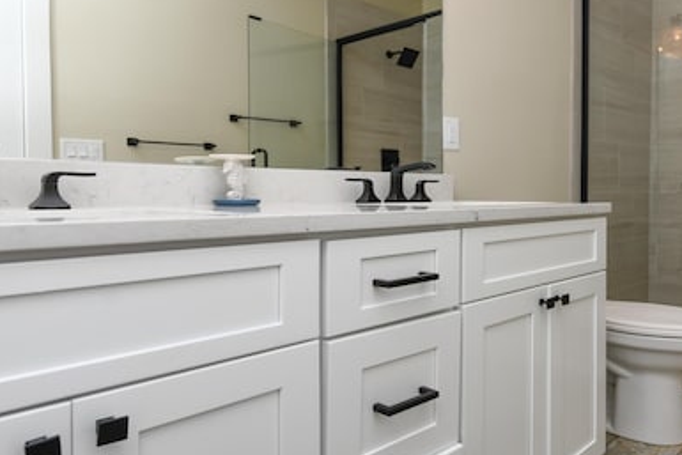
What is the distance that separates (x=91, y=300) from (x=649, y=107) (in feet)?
10.0

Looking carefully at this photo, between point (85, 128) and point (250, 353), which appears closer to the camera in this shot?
point (250, 353)

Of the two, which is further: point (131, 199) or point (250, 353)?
point (131, 199)

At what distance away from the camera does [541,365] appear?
147 centimetres

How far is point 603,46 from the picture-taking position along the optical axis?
293cm

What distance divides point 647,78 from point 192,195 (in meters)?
2.55

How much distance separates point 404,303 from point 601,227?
90 cm

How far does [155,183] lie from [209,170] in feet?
0.47

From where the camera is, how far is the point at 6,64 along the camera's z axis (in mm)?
1235

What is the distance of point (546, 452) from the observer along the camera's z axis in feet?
4.90

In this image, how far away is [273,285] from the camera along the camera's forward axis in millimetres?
916

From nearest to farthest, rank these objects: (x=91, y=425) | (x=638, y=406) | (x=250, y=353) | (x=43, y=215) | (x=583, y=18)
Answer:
1. (x=91, y=425)
2. (x=250, y=353)
3. (x=43, y=215)
4. (x=638, y=406)
5. (x=583, y=18)

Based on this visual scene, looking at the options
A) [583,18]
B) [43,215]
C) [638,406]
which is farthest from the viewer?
[583,18]

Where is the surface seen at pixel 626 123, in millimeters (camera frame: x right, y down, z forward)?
(1334, -483, 3009)

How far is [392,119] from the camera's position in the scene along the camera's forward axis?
6.57ft

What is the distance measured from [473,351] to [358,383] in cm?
35

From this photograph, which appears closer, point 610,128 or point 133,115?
point 133,115

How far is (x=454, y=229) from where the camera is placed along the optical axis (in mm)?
1249

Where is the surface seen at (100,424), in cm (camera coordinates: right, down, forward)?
(-27, 22, 72)

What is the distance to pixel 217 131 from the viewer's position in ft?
4.98

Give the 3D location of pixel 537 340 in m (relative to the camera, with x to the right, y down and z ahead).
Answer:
(0.46, 0.27, 1.47)

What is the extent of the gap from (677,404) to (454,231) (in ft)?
4.59

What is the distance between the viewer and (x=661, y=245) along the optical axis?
3068 millimetres
